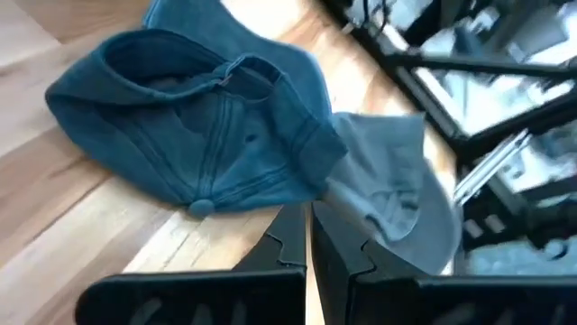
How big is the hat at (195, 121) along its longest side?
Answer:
about 19 centimetres
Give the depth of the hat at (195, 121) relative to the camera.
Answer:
about 22 centimetres
